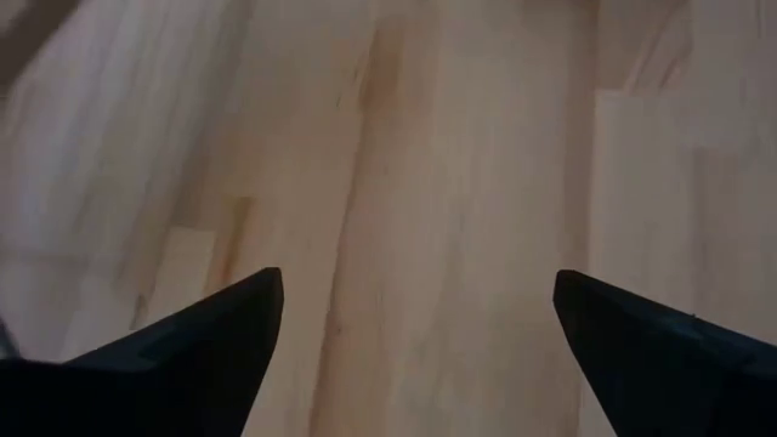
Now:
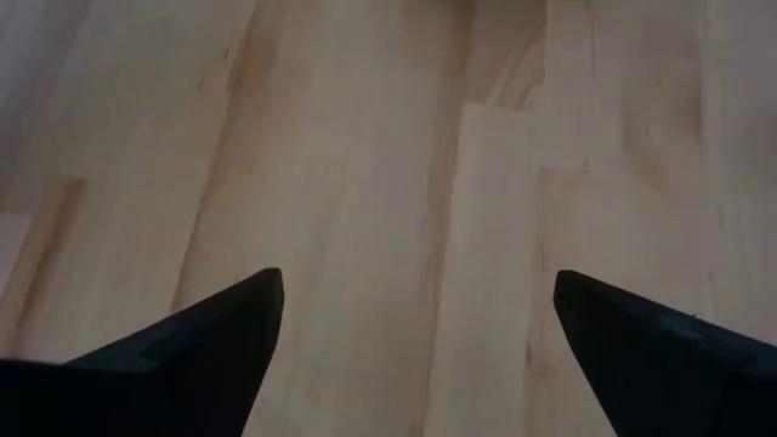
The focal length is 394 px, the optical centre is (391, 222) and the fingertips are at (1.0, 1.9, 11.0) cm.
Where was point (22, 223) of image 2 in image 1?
[209, 238]
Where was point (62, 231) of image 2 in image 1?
[238, 242]
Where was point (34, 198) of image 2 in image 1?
[216, 215]
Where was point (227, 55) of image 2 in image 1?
[356, 74]
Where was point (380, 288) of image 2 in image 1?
[517, 285]
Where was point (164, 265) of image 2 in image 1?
[319, 272]
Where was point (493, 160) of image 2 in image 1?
[635, 148]
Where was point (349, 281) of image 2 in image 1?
[484, 278]
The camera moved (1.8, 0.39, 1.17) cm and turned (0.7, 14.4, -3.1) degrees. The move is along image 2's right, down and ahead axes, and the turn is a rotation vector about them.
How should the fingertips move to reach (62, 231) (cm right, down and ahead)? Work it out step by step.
Same point in image 1: (238, 242)
Lens distortion: too large to triangulate
Depth by eye ≈ 21.4 cm
Right of the camera ≈ -18.1 cm
Down from the camera ≈ 0.5 cm
From the fingertips = (right, down, depth) − fingertips = (-18.1, 0.5, 21.4) − (1.0, 1.9, 11.0) = (-19.1, -1.4, 10.4) cm
Between the fingers? no
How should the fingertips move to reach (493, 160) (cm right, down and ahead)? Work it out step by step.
Same point in image 1: (635, 148)
Lens distortion: small, but the shift is too small to rely on once the turn is undone
Depth by eye ≈ 22.3 cm
Right of the camera = (x − centre x) × depth / focal length = (493 − 391) × 22.3 / 394 = 5.8 cm
Down from the camera = (y − centre y) × depth / focal length = (160 − 222) × 22.3 / 394 = -3.5 cm
From the fingertips = (right, down, depth) − fingertips = (5.8, -3.5, 22.3) − (1.0, 1.9, 11.0) = (4.8, -5.4, 11.3) cm
Between the fingers? no
